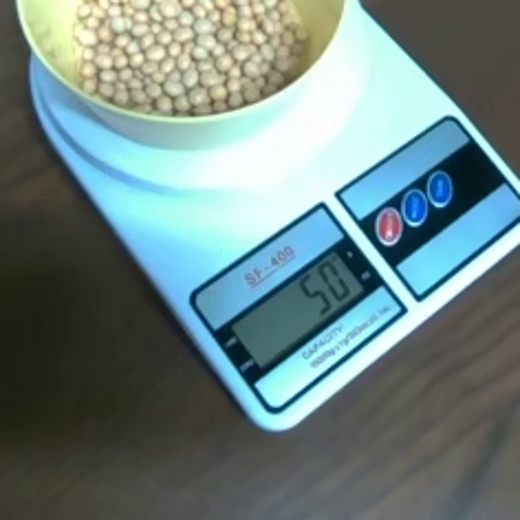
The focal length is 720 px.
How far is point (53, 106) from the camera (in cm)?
28.4
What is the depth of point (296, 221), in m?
0.29
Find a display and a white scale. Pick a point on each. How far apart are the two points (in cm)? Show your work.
Display: at (320, 291), depth ≈ 27.9 cm
White scale: at (311, 234), depth ≈ 28.6 cm
Offset across the image ≈ 2.2 cm
Depth offset = 28.6 - 27.9 = 0.7 cm
Distance = sqrt(offset across the image^2 + depth offset^2) = sqrt(2.2^2 + 0.7^2) = 2.3 cm
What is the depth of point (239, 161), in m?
0.28
